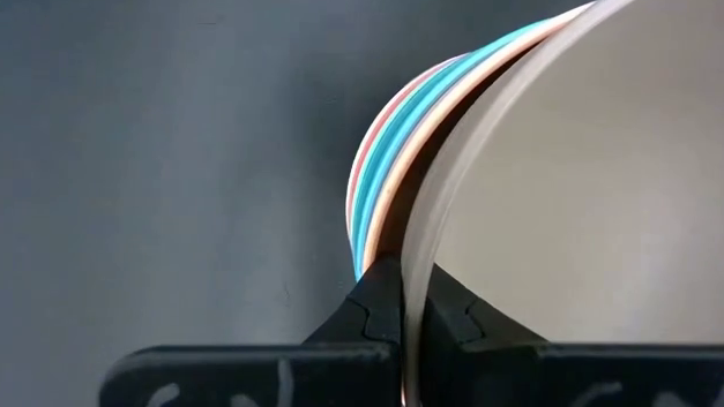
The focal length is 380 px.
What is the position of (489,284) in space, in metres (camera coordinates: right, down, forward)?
(0.042, 0.027, 0.122)

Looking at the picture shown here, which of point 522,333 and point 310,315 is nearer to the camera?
point 522,333

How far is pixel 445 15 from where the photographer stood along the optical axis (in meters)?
0.214

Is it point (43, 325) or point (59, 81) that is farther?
point (43, 325)

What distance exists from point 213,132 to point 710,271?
0.786ft

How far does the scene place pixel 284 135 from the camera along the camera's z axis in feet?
0.739

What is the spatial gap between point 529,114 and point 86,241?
0.850 ft

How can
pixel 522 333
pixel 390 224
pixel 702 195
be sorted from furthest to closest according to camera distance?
pixel 702 195, pixel 390 224, pixel 522 333

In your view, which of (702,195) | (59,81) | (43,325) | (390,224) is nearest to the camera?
(390,224)

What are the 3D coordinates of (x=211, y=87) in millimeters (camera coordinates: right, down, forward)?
(-85, -66, 213)

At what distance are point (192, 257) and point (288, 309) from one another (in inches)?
2.88

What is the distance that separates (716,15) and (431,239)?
94 mm

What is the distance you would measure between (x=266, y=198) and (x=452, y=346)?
7.58 inches

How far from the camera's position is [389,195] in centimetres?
9.7

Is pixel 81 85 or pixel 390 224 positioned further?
pixel 81 85

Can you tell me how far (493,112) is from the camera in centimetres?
7.8

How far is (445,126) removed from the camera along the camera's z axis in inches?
3.65

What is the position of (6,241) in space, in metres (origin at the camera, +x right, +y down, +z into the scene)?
(-0.217, 0.023, 0.228)

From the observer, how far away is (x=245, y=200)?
0.235 meters

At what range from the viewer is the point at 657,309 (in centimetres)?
13.2

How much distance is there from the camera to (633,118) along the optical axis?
11.2 centimetres

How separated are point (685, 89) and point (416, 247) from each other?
0.317ft

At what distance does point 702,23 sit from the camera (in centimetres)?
9.5
